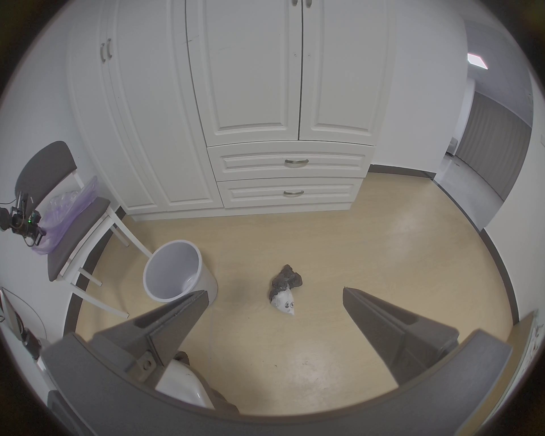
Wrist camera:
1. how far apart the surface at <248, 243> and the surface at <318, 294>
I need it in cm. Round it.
~42 cm
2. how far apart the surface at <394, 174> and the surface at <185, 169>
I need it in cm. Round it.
~193 cm
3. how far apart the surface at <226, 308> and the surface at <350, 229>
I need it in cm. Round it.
~77 cm
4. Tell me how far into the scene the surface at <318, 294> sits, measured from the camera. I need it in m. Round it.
~0.57 m
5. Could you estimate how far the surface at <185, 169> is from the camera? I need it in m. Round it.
~0.64 m
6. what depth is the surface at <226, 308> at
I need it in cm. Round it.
~54 cm
